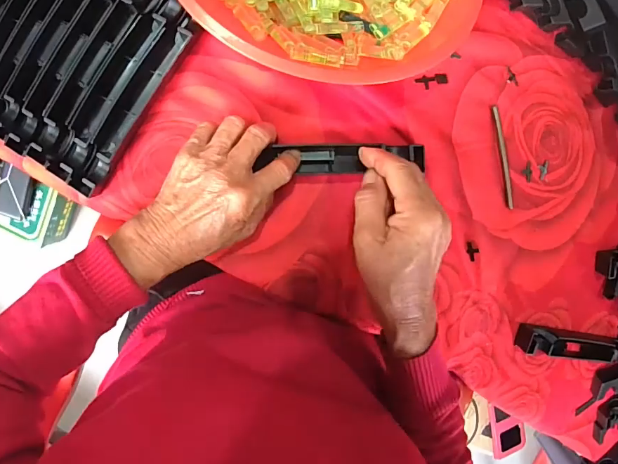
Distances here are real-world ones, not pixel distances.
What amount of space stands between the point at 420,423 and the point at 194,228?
23.1 cm

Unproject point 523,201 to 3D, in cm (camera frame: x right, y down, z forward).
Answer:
(22.3, -3.5, 40.5)

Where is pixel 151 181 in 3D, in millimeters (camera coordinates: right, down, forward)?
(-133, -45, 351)

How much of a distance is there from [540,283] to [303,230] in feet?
0.90

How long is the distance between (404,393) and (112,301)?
9.13 inches

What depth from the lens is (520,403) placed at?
45.2 centimetres

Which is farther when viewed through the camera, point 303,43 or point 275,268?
point 275,268

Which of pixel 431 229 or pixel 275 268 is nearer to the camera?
pixel 431 229

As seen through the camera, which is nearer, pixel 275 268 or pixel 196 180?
pixel 196 180

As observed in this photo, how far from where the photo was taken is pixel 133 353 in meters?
0.36

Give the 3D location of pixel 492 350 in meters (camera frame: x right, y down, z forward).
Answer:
(0.209, 0.120, 0.434)

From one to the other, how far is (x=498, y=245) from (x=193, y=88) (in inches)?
12.73

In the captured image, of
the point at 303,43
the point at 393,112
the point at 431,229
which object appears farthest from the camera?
the point at 393,112

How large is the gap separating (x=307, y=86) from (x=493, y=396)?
1.257ft

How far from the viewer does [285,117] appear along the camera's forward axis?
0.36 m

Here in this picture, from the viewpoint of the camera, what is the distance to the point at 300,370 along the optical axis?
0.952 feet

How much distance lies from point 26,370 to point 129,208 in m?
0.16

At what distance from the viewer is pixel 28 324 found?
254 millimetres

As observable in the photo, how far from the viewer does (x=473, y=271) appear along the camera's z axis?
16.00 inches

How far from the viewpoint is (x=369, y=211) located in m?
0.30

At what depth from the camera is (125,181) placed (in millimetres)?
347

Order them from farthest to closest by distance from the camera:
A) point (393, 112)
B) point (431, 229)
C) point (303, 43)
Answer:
1. point (393, 112)
2. point (303, 43)
3. point (431, 229)

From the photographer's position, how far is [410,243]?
28.3 cm
